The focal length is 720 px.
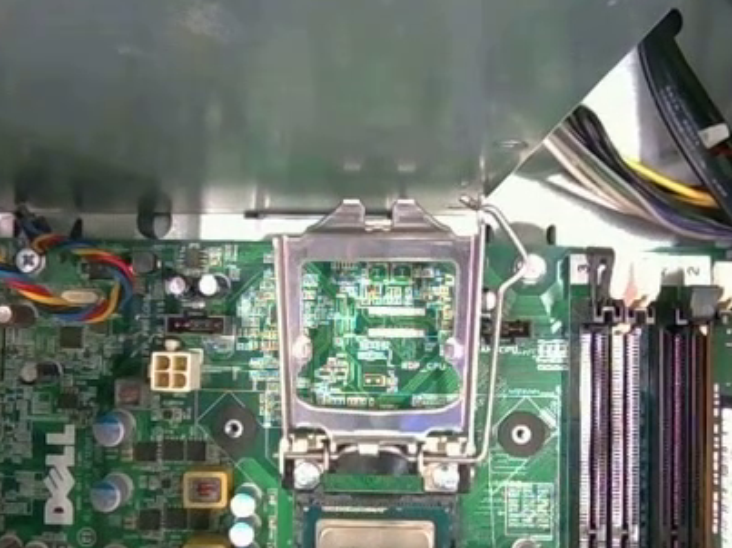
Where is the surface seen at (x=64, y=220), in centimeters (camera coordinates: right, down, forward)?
(-8.3, -1.5, 19.6)

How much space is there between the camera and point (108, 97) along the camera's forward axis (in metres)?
0.10

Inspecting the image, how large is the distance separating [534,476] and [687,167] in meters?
0.09

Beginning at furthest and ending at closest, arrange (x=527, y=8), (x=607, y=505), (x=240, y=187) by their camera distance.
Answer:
(x=607, y=505) → (x=240, y=187) → (x=527, y=8)

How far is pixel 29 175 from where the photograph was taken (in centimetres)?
15.3

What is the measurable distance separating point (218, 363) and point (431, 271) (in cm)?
6.1

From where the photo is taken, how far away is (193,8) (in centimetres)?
7.3

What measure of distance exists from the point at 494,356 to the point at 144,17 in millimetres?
130

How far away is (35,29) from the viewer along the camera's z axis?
7.8 cm

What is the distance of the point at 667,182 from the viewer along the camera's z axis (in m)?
0.19

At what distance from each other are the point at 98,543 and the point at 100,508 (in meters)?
0.01

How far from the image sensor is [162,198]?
177 millimetres

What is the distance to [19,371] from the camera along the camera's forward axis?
18.7 centimetres

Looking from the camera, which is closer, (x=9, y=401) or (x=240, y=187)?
(x=240, y=187)

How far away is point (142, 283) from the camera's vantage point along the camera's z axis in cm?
19.0

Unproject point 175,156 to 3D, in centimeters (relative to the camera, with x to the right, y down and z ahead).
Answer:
(-3.6, -2.2, 13.5)

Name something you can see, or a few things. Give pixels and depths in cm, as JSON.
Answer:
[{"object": "cpu", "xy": [376, 539], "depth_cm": 18.0}, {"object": "green motherboard", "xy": [117, 409], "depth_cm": 18.7}]
